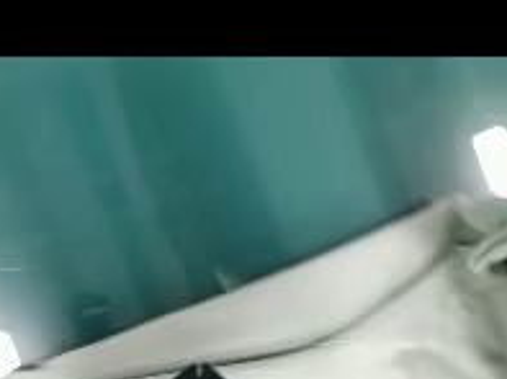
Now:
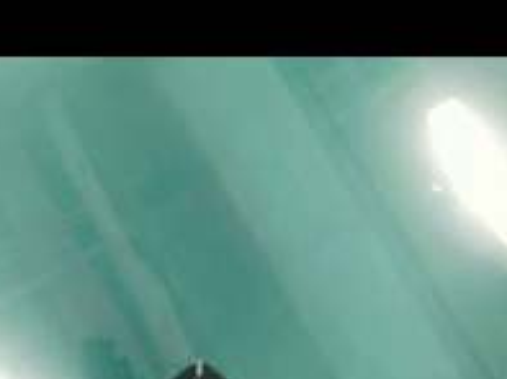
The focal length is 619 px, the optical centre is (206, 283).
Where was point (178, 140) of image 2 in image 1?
[357, 170]
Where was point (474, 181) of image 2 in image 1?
out of view
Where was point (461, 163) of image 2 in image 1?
out of view
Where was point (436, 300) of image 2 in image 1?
out of view
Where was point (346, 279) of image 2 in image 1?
out of view
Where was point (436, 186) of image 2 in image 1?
out of view
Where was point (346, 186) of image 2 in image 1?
out of view
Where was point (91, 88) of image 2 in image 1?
[272, 93]
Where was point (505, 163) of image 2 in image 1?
out of view
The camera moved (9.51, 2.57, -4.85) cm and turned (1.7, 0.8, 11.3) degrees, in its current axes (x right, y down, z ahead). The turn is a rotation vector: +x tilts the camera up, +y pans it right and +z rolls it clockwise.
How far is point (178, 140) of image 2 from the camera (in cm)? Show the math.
Match in image 1: (357, 170)
Lens distortion: small
Corrected for the turn = (357, 170) rotated by (-1.7, -0.8, -11.3) degrees = (324, 163)
Disparity in x = 324 - 178 = 146 px
Pixels from centre = 324 - 206 = 118 px
Depth = (focal length · move right - pixels from centre · move ahead) / disparity = (619 · 9.51 - 118 · (-4.85)) / 146 = (5886.69 - (-572.3)) / 146 = 6458.99 / 146 = 44.2 cm
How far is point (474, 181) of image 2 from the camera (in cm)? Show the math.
Match in image 1: out of view, so can't triangulate
Depth by eye ≈ 46.8 cm
